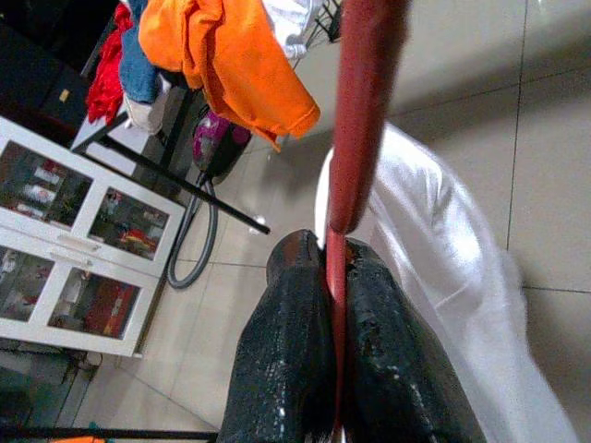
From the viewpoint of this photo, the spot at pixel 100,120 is 863 mm away.
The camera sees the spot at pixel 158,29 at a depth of 538 mm.
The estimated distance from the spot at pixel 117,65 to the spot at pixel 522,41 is 1015 mm.
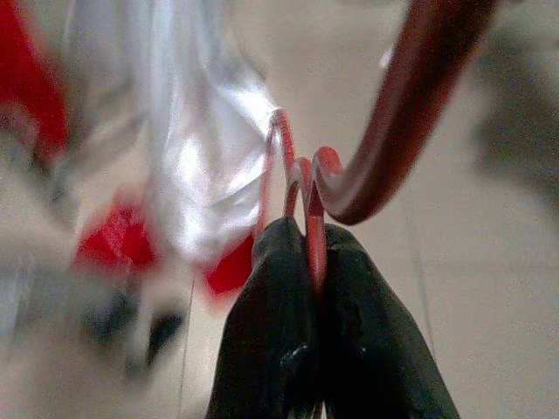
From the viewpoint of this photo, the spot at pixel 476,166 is 980 mm away.
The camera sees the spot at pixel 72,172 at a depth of 1008 mm.
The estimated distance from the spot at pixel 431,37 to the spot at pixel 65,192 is 1104 mm.
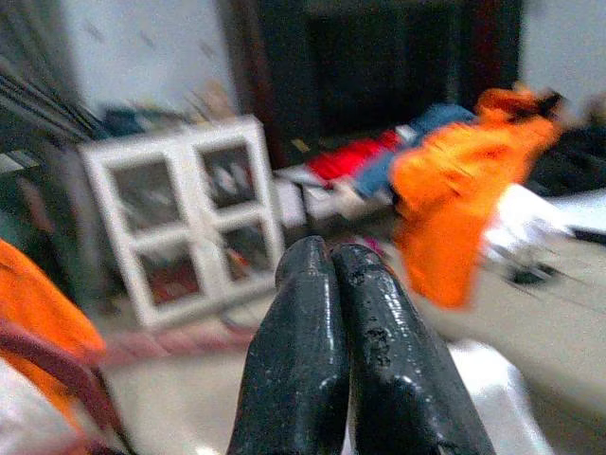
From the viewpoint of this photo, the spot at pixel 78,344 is 705 mm away.
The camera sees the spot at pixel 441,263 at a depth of 647 mm.
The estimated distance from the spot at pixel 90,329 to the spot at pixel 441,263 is 652 mm.
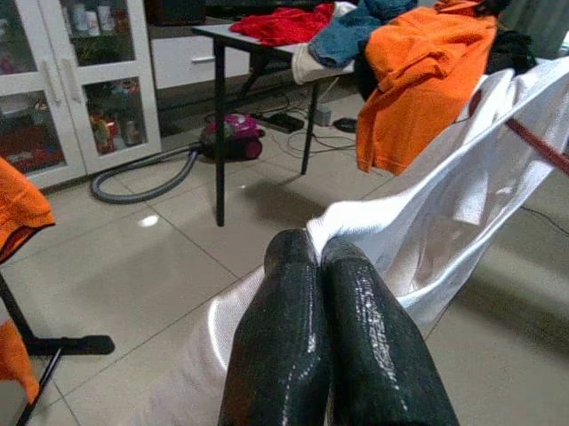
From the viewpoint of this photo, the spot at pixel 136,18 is 1316 mm away.
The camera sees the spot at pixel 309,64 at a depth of 779 mm.
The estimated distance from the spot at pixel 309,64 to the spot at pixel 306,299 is 793 mm.
